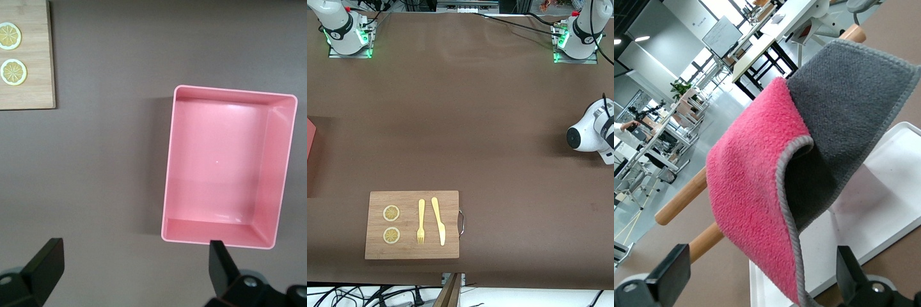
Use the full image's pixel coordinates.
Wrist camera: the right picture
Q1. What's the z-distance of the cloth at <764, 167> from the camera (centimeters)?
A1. Maybe 14.2 centimetres.

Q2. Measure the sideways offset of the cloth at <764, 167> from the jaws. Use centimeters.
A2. Should be 0.2 centimetres right.

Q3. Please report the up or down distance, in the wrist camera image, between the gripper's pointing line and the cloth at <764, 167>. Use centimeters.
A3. Nudge it 5.8 centimetres up.

